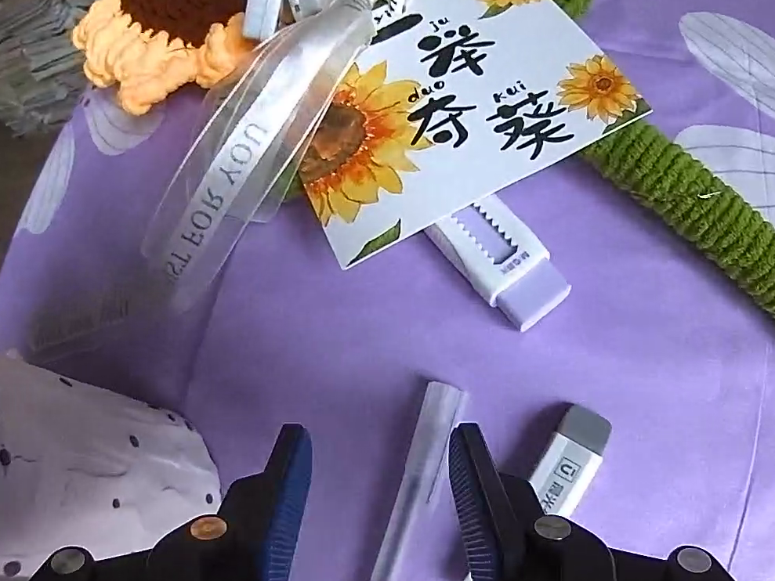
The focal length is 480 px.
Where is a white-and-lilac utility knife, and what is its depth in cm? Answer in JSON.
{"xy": [505, 269], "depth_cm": 13.9}
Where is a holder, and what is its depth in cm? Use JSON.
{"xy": [72, 473], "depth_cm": 9.6}
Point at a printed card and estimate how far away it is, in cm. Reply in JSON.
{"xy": [465, 106], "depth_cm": 14.1}
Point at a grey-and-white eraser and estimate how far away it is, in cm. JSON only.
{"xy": [570, 458], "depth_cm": 12.3}
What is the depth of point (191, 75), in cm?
18.9
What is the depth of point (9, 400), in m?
0.086
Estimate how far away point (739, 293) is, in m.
0.129
